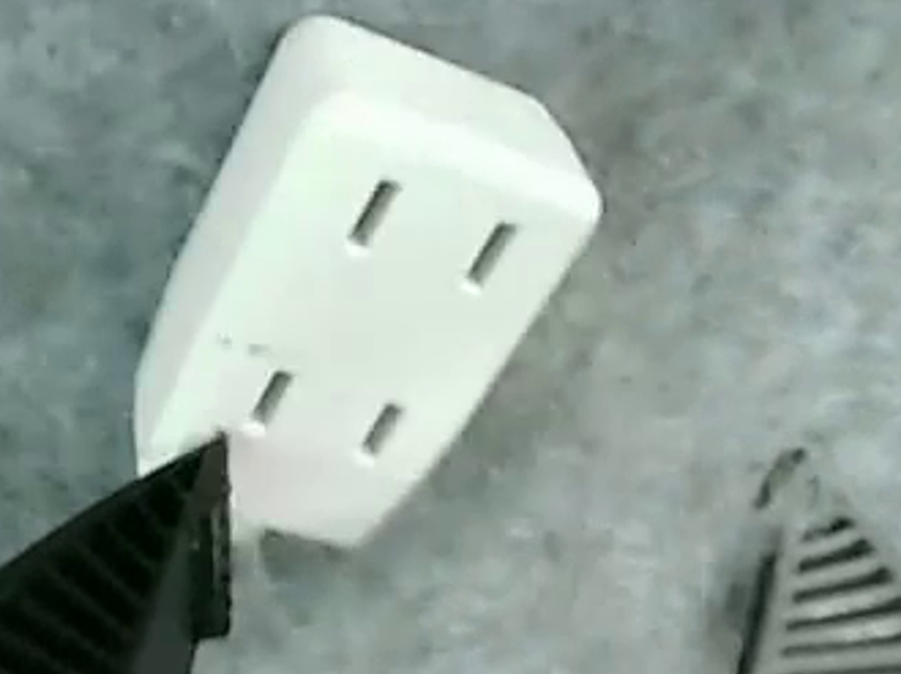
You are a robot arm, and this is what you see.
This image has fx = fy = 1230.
Q: distance from camera to the white plastic outlet block seen at (369, 274), in centimeters?
A: 10.8
Q: More than 6.9 cm wide: is that true of the white plastic outlet block seen at (369, 274)? Yes or no?
A: No
